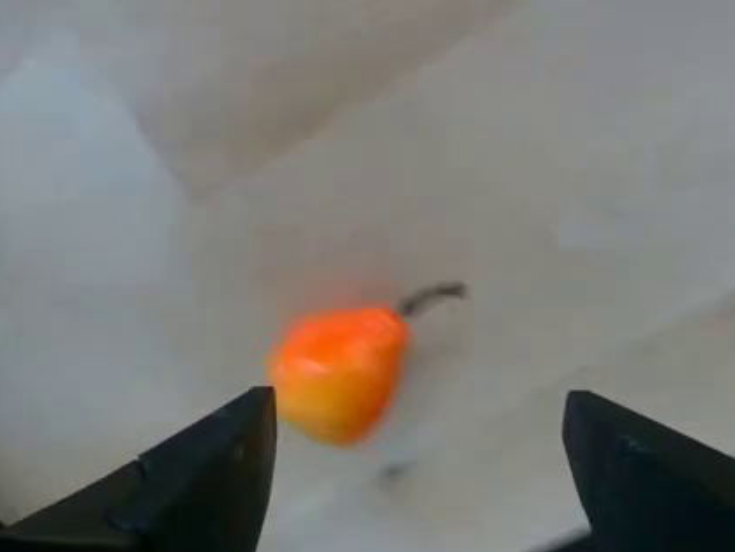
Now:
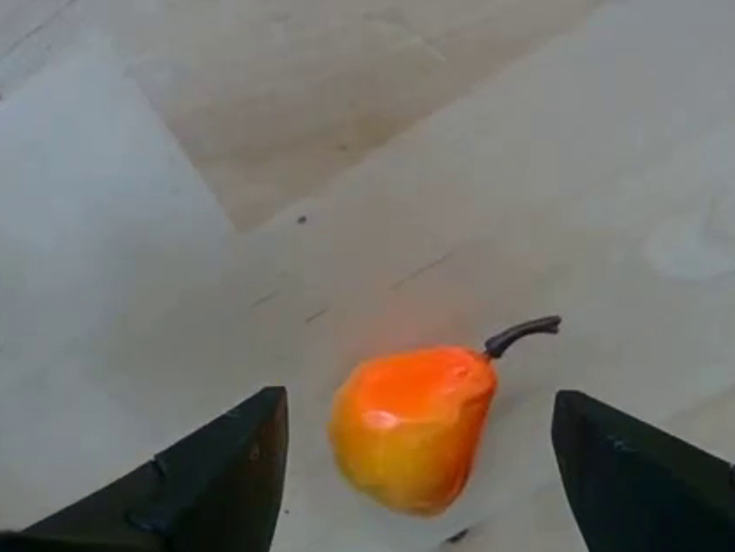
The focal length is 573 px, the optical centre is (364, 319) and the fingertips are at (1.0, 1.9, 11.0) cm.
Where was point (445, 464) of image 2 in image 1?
[366, 405]
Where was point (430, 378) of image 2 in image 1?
[354, 334]
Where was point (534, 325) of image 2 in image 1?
[438, 289]
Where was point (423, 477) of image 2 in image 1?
[348, 416]
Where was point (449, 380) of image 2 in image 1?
[371, 336]
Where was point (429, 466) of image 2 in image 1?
[353, 407]
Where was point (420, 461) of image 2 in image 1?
[345, 403]
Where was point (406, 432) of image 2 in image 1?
[333, 380]
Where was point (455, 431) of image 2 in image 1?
[377, 378]
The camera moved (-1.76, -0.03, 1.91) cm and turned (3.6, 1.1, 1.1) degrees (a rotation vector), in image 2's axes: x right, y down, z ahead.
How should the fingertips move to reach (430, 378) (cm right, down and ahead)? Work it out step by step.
Same point in image 1: (354, 334)
Lens distortion: small
Corrected for the turn = (354, 334) rotated by (-3.6, -1.1, -1.1) degrees = (344, 370)
Shift in x = 344 - 430 = -86 px
Pixels from centre = 344 - 364 = -20 px
Depth = (focal length × move right - pixels from centre × move ahead) / shift = (573 × (-1.76) - (-20) × 1.91) / (-86) = (-1008.48 - (-38.2)) / (-86) = -970.28 / (-86) = 11.3 cm
Right of the camera = (x - centre x) × depth / focal length = (430 - 364) × 11.3 / 573 = 1.3 cm
Down from the camera = (y - centre y) × depth / focal length = (378 - 319) × 11.3 / 573 = 1.2 cm
From the fingertips = (right, down, depth) - fingertips = (1.3, 1.2, 11.3) - (1.0, 1.9, 11.0) = (0.3, -0.7, 0.3) cm
Is that point where the fingertips would close? maybe
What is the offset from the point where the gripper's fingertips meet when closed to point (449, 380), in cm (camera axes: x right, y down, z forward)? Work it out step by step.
Same point in image 1: (371, 336)
Lens distortion: small
Corrected for the turn = (371, 336) rotated by (-3.6, -1.1, -1.1) degrees = (361, 372)
Shift in x = 361 - 449 = -88 px
Pixels from centre = 361 - 364 = -3 px
Depth = (focal length × move right - pixels from centre × move ahead) / shift = (573 × (-1.76) - (-3) × 1.91) / (-88) = (-1008.48 - (-5.73)) / (-88) = -1002.75 / (-88) = 11.4 cm
Right of the camera = (x - centre x) × depth / focal length = (449 - 364) × 11.4 / 573 = 1.7 cm
Down from the camera = (y - centre y) × depth / focal length = (380 - 319) × 11.4 / 573 = 1.2 cm
From the fingertips = (right, down, depth) - fingertips = (1.7, 1.2, 11.4) - (1.0, 1.9, 11.0) = (0.7, -0.7, 0.4) cm
Is that point where the fingertips would close? maybe
